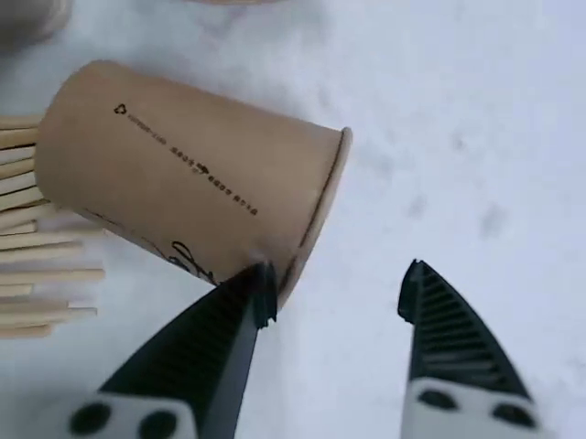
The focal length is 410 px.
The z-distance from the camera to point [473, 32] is 175 mm.
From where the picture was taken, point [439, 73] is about 179 mm away.
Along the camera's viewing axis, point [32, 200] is 179 mm out.
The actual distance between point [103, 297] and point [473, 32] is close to 203 mm.
